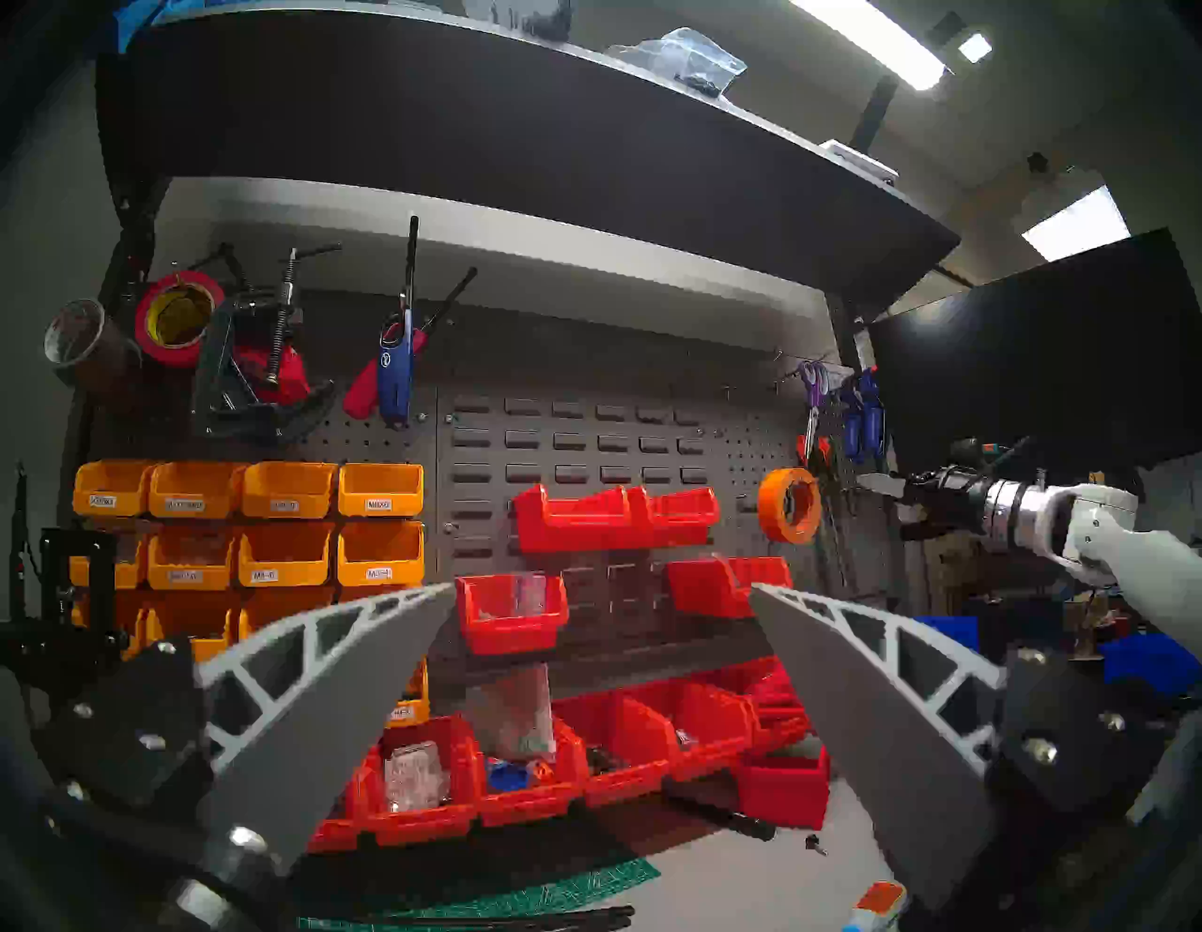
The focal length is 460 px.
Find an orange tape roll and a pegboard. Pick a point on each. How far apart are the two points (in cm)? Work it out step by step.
Orange tape roll: pixel (795, 529), depth ≈ 68.1 cm
Pegboard: pixel (569, 406), depth ≈ 70.8 cm
Offset in the image plane ≈ 39.2 cm
Depth offset = 70.8 - 68.1 = 2.7 cm
Straight-line distance = √(offset in the image plane² + depth offset²) = √(39.2² + 2.7²) = 39.3 cm
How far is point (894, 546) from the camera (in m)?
0.94
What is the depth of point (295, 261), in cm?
45.7
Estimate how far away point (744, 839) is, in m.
0.46
